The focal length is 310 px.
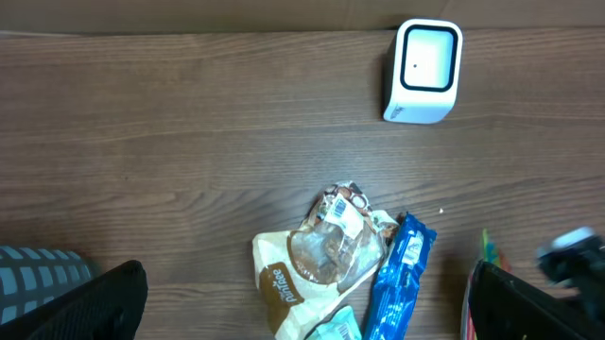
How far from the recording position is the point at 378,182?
1.475ft

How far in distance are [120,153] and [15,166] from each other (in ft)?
0.483

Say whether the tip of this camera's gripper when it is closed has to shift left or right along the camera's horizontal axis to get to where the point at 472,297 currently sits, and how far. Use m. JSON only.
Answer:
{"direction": "right", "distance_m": 0.044}

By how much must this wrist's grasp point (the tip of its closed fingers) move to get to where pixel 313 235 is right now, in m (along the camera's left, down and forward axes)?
(-0.013, 0.050, 0.307)

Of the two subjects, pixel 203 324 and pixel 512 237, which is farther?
pixel 512 237

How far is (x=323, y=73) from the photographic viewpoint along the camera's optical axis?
1.584 ft

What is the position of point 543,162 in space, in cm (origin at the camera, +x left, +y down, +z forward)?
(-36.6, -1.3, 46.6)

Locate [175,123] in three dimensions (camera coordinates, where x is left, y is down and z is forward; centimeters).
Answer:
(19.3, -7.2, 45.7)

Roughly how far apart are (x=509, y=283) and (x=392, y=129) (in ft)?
1.363

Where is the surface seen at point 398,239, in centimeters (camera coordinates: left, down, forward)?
(-12.4, 9.0, 40.5)

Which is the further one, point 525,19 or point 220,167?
point 525,19

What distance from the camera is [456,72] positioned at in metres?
0.410

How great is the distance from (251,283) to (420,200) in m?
0.266

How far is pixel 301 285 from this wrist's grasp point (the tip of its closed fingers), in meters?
0.304

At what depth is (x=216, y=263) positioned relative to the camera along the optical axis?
41.8 cm

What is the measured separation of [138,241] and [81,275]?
0.266ft

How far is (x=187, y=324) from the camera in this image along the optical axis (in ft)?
1.314

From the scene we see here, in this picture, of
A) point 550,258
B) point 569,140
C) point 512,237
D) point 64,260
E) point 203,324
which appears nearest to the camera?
point 550,258

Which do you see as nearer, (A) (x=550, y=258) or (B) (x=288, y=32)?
(A) (x=550, y=258)

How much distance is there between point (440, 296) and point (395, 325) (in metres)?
0.086

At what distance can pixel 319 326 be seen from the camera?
0.391 metres

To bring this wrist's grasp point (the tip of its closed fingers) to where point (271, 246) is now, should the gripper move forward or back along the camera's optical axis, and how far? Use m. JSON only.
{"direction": "forward", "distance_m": 0.276}

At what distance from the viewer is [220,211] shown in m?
0.433

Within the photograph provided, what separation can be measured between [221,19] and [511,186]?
0.512 metres

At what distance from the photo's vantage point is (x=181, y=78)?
1.551 ft

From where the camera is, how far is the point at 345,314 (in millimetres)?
399

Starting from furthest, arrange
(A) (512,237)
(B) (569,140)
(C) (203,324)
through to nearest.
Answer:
1. (B) (569,140)
2. (A) (512,237)
3. (C) (203,324)
